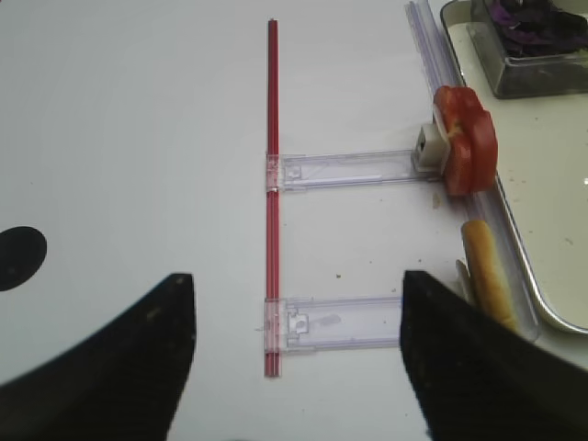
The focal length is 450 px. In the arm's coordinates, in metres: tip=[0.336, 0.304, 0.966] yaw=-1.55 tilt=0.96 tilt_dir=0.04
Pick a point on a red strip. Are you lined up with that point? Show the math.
Red strip: at (273, 241)
Where the gripper would land, going straight down: (307, 418)
Offset right in the picture ≈ -0.024 m
Offset up in the picture ≈ 0.133 m
Picture right, in the arm's axes = (cos(yaw), sin(yaw)) = (cos(-1.55), sin(-1.55)) = (0.021, -1.000)
Picture up, in the arm's axes = (-sin(yaw), cos(yaw)) = (1.000, 0.021)
Move = offset right × picture right + offset up × picture up = -0.024 × (0.021, -1.000) + 0.133 × (1.000, 0.021) = (0.132, 0.027) m
Target = tip + move = (0.336, 0.304) + (0.132, 0.027) = (0.468, 0.331) m
Length of the move = √(0.132² + 0.027²) = 0.135 m
Lined up (within 0.02 m)? 0.135 ≥ 0.02, so no
